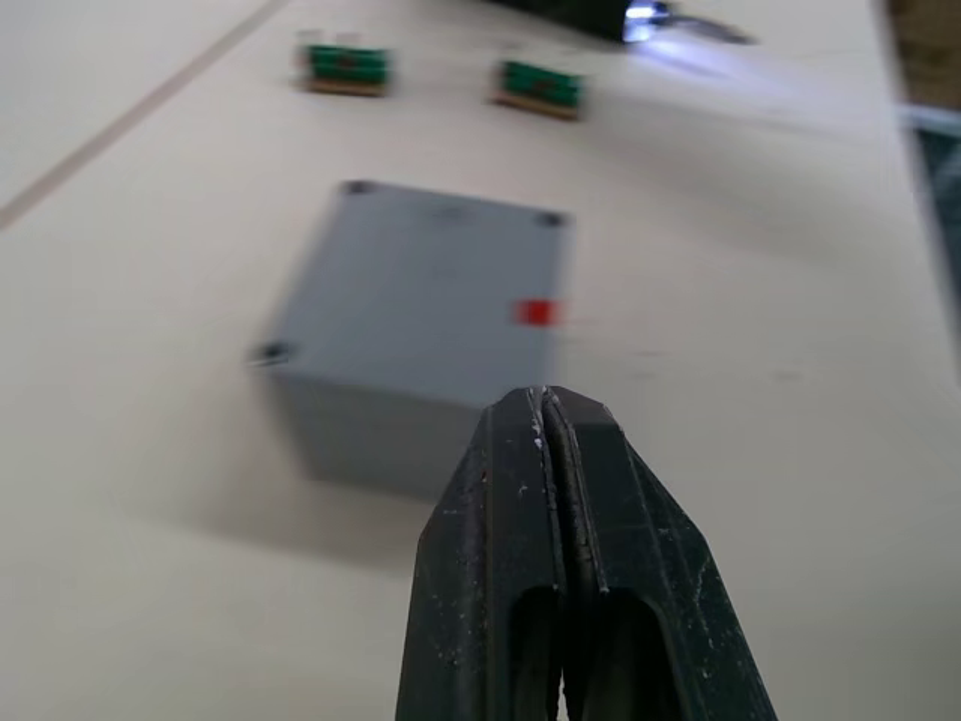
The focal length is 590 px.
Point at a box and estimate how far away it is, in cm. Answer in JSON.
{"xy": [418, 314], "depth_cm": 15.2}
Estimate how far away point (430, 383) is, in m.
0.14
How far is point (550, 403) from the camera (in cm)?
8.4
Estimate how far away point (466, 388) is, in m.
0.14
